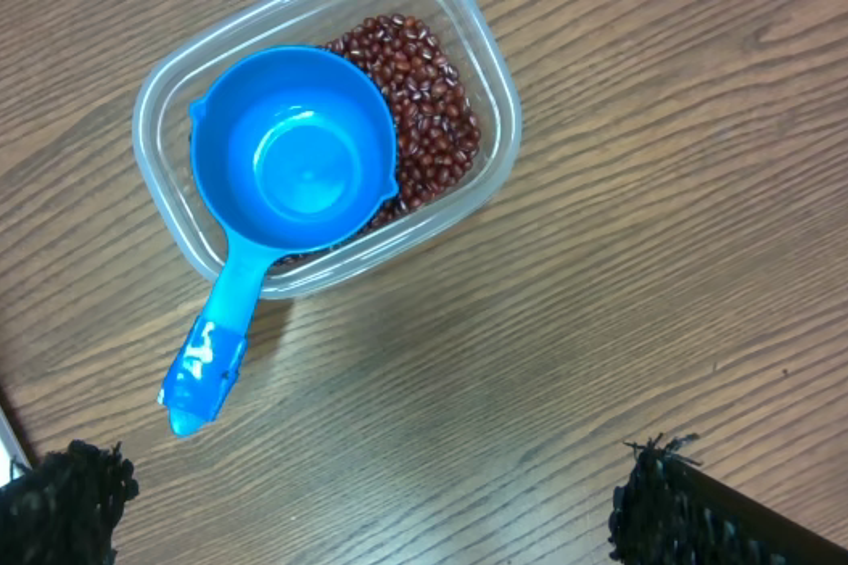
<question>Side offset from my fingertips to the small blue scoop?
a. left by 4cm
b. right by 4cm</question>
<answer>a</answer>
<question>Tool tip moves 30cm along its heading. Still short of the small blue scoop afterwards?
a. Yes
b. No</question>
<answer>b</answer>
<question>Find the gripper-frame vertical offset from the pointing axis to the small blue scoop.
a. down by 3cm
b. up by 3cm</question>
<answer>b</answer>
